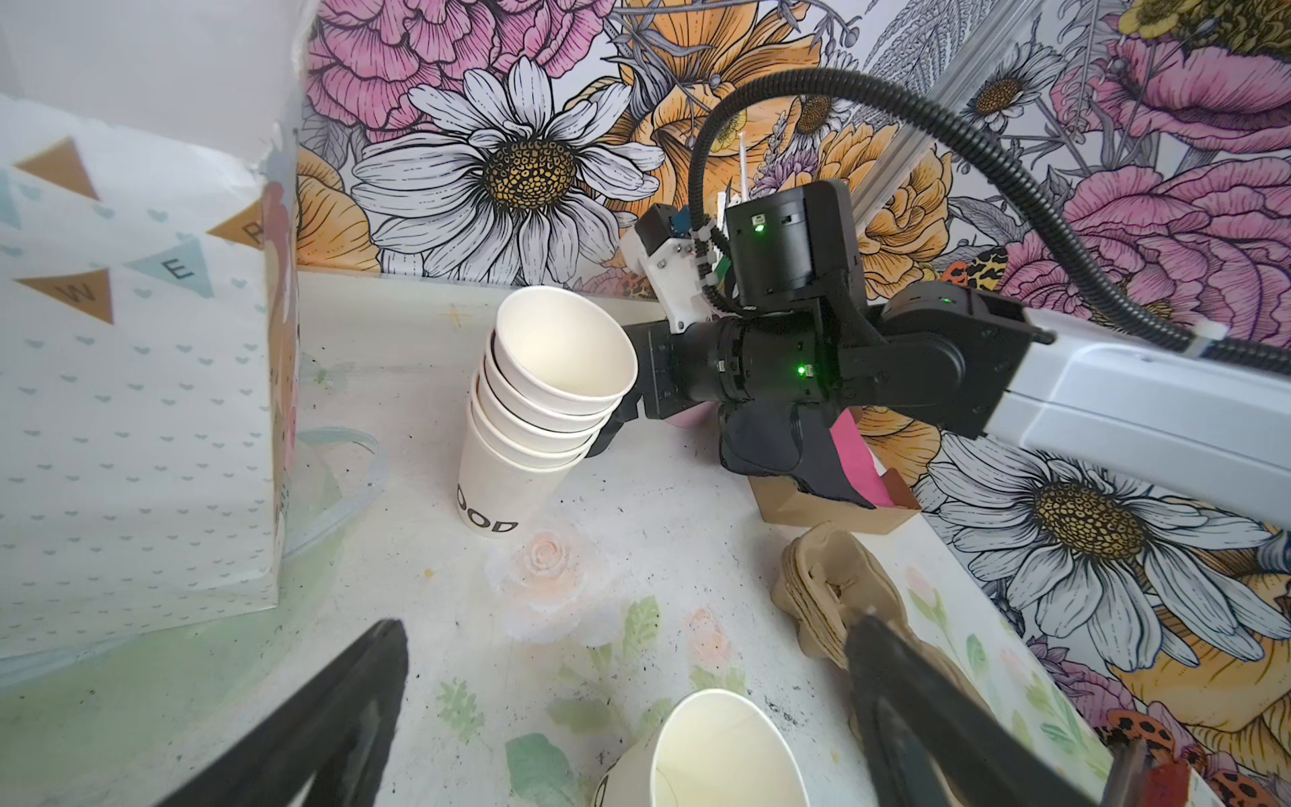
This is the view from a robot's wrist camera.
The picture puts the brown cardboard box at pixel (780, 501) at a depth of 48.8 centimetres.
